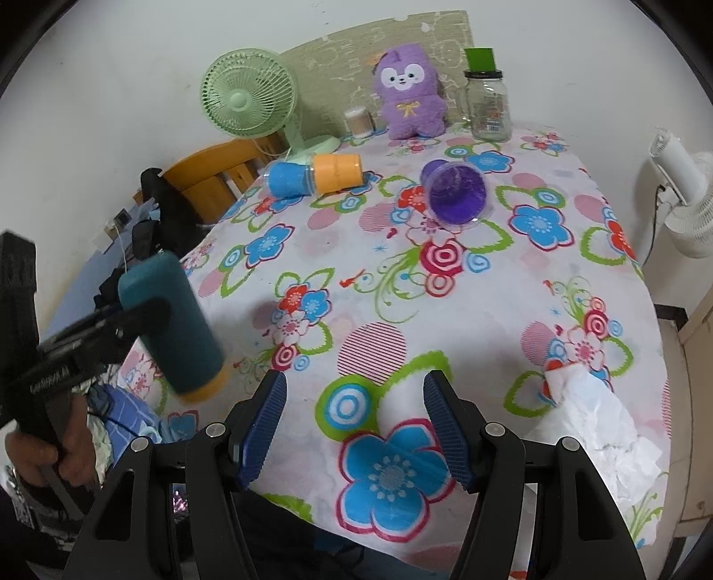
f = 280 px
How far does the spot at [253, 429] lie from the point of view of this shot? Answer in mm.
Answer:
Roughly 75 mm.
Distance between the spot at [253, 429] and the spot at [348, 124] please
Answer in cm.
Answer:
Roughly 67.8 cm.
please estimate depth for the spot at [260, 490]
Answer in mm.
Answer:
Roughly 180 mm.
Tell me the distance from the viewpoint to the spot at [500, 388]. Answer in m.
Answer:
Roughly 0.174 m.
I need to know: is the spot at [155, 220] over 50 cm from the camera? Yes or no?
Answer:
Yes.
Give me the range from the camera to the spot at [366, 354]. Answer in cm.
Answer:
Roughly 23.0 cm.
